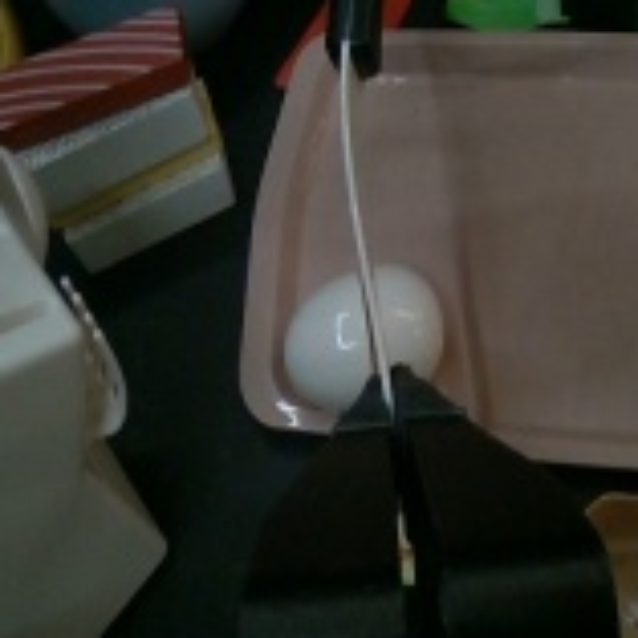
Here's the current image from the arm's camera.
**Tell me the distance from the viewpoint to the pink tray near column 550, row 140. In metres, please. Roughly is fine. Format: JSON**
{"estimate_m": 0.29}

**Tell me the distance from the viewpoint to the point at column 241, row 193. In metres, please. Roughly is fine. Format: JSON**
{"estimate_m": 0.31}

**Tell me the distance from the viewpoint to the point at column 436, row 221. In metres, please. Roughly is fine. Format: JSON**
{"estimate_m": 0.29}

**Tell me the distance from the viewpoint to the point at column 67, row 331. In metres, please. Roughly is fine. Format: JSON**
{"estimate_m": 0.17}

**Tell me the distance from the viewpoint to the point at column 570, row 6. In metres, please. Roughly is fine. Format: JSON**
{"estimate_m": 0.31}

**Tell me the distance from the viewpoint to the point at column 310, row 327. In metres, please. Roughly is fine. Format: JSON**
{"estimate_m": 0.24}

